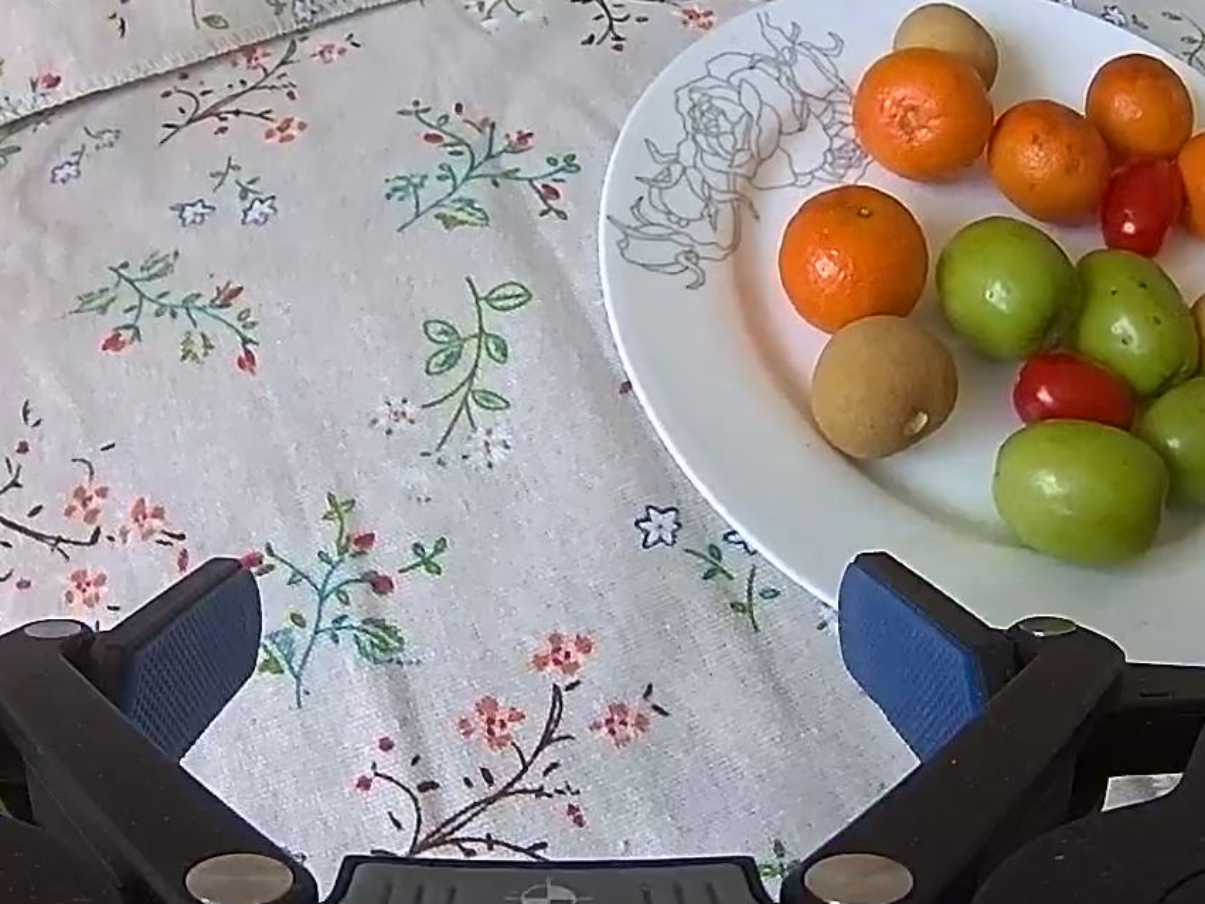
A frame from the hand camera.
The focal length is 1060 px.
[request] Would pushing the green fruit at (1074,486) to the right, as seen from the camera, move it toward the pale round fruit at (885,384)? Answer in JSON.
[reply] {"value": "no"}
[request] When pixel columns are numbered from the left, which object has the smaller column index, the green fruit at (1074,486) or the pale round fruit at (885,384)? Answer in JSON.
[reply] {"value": "the pale round fruit"}
